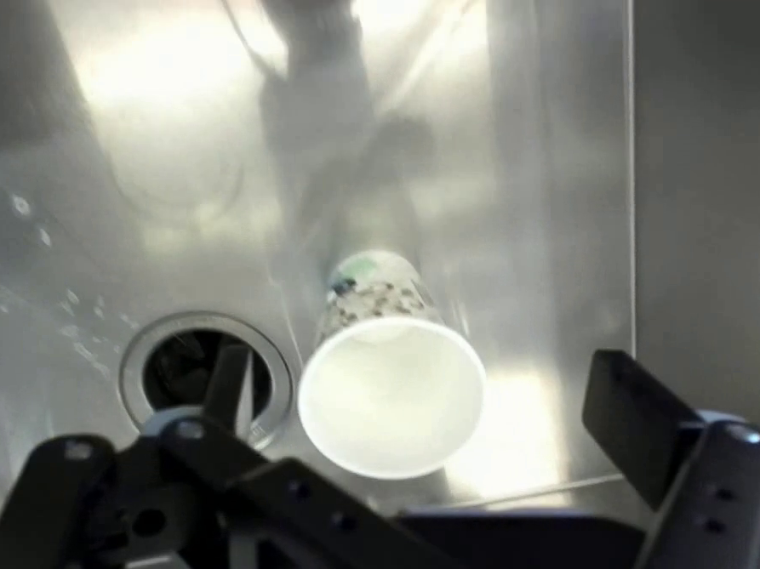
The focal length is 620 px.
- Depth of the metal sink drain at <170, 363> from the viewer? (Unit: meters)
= 0.423
